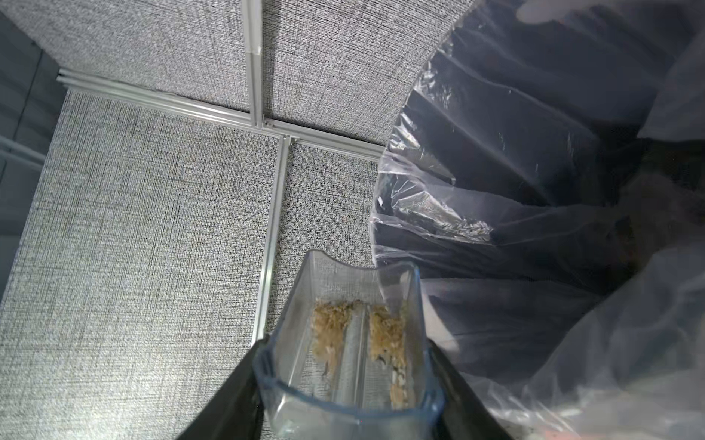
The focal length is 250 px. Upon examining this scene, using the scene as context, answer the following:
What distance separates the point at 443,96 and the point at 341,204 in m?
0.63

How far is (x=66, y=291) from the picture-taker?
1.922 feet

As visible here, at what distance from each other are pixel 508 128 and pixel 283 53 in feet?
1.61

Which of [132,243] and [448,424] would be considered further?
[132,243]

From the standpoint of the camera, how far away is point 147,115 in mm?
689

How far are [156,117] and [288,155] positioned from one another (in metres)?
0.38

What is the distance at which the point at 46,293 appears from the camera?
22.60 inches

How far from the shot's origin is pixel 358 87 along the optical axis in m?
0.62

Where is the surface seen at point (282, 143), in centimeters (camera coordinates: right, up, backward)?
(-22.4, 22.8, -79.0)

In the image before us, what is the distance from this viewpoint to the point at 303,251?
2.572 feet

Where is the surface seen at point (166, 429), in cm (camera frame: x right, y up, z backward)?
(-45.6, -47.9, -61.3)

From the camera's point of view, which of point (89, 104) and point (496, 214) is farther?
point (89, 104)

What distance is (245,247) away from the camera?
0.73 meters

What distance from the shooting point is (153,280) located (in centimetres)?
64.6

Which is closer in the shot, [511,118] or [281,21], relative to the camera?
[511,118]

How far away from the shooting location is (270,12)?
0.43 metres

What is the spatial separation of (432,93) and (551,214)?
0.526 feet
